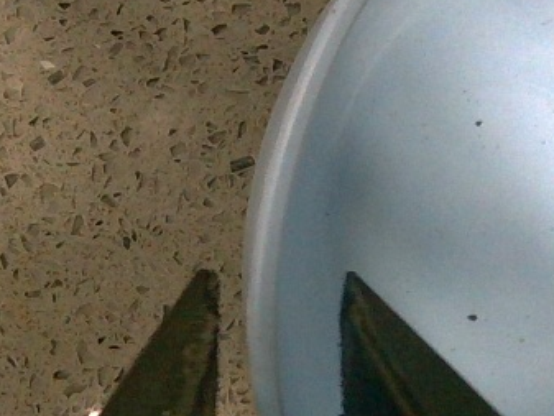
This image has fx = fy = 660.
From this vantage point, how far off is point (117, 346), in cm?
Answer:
12.1cm
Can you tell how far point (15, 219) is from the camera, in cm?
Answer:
11.3cm
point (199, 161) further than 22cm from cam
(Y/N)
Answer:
N
